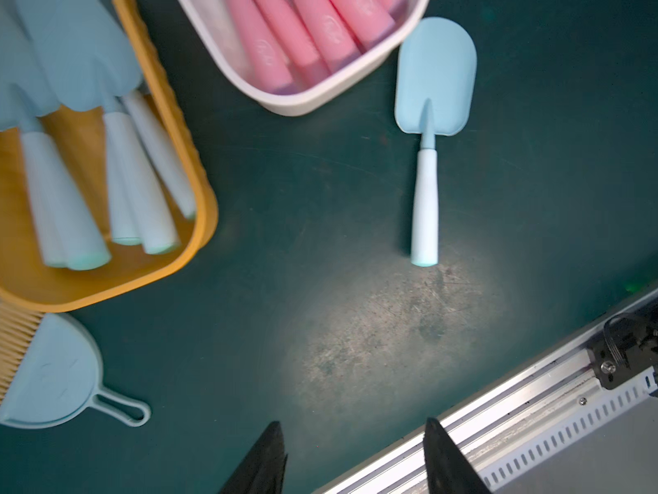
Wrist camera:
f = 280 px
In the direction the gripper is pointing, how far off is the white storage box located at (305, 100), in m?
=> 0.159 m
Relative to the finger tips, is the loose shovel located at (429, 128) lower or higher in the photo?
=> higher
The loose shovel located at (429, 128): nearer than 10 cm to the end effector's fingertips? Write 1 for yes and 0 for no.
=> 0
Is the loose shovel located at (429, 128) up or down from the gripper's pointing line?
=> up
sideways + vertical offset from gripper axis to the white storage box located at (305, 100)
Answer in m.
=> left 0.035 m and up 0.094 m
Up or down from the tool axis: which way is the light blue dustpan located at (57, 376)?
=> down
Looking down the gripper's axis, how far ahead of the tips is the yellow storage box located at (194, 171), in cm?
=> 14.3 cm
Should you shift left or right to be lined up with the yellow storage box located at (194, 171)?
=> left
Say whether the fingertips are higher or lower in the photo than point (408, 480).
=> higher
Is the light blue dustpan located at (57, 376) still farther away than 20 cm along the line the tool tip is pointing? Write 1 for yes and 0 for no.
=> 0
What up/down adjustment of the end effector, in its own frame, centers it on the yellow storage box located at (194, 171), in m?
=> up 0.052 m
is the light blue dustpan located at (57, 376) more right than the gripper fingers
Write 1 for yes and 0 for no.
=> 0
